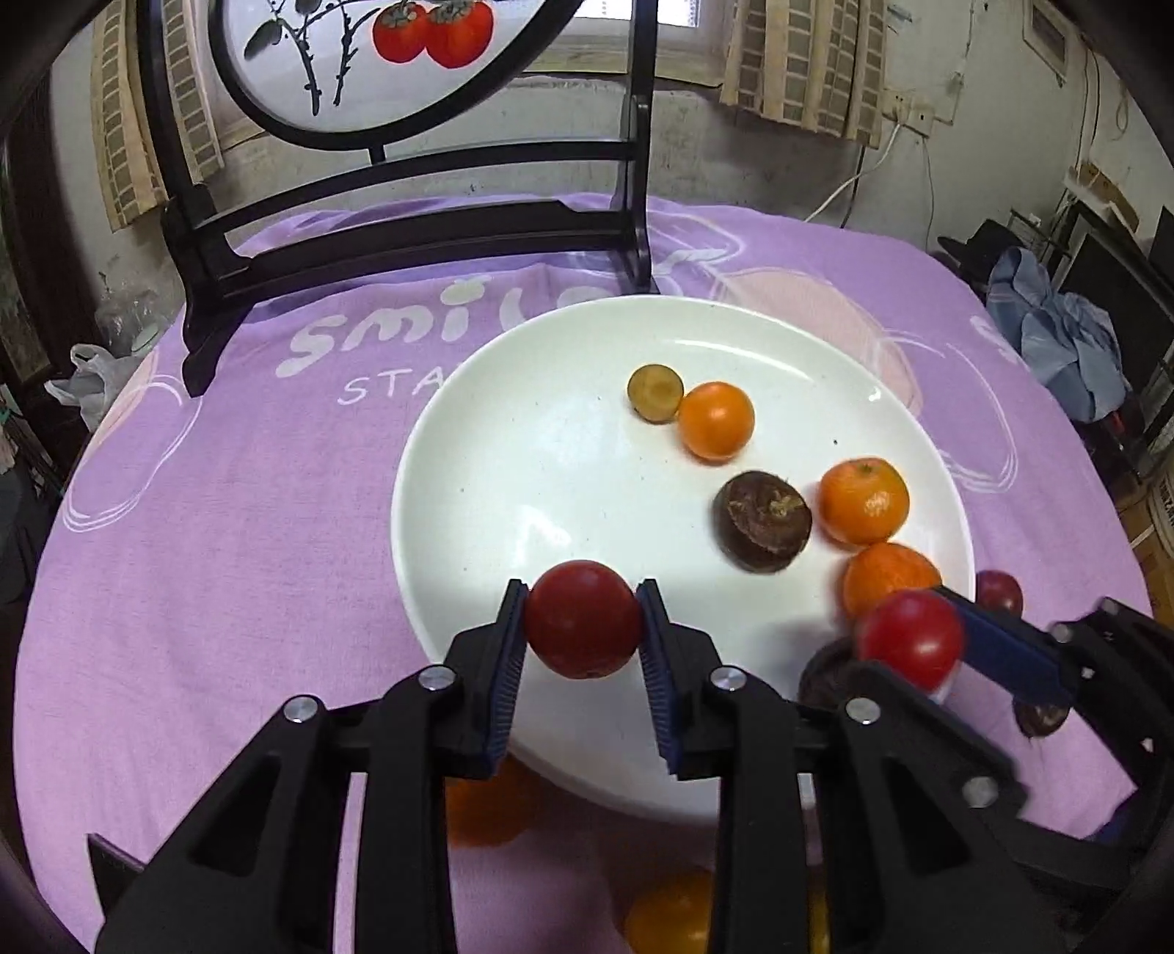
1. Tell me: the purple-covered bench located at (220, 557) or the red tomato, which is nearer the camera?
The red tomato.
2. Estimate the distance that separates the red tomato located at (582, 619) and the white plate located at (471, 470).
110 millimetres.
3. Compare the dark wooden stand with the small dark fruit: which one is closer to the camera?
The small dark fruit.
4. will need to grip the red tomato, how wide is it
28 millimetres.
